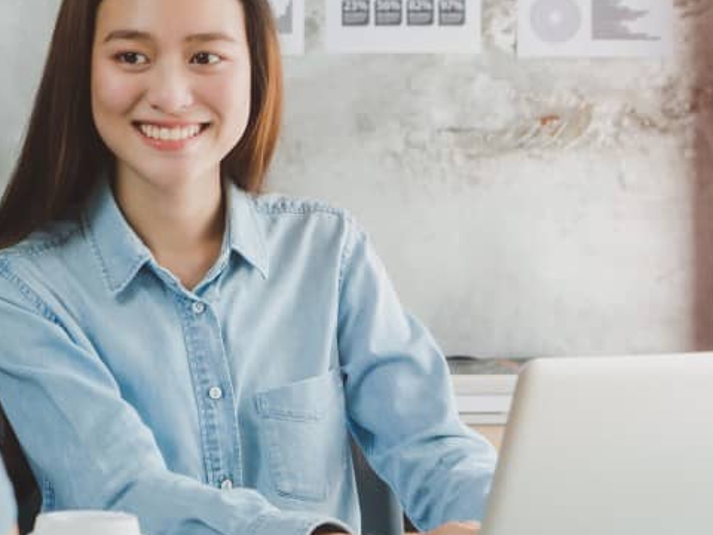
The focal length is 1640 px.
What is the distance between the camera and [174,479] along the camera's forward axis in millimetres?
1490

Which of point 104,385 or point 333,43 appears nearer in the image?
point 104,385

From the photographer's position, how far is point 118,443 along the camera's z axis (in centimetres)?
153

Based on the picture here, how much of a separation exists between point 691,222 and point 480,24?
22.6 inches

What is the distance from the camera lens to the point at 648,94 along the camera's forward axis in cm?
327

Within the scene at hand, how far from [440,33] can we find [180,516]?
6.33ft

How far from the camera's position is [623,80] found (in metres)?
3.26

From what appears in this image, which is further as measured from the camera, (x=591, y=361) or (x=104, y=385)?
(x=104, y=385)

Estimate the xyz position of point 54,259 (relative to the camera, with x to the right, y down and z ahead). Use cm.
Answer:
(-32, -1, 173)

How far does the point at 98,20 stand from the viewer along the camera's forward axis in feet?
5.78

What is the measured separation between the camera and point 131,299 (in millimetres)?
1719

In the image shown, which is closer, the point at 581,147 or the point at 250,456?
the point at 250,456

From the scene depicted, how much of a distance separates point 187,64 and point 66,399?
41cm

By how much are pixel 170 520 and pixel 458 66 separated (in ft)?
6.30

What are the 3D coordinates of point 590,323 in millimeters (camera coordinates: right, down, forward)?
(463, 110, 3288)

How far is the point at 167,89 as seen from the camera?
67.7 inches

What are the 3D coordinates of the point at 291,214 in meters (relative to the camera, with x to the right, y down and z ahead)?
(-0.07, -0.06, 1.88)

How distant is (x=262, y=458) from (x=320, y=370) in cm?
12

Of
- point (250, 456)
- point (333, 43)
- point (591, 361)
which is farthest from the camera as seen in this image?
point (333, 43)

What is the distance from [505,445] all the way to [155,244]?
2.61 ft

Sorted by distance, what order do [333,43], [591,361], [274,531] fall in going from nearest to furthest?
[591,361]
[274,531]
[333,43]

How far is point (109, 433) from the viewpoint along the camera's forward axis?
154 cm

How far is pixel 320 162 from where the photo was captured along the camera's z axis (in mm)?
3221
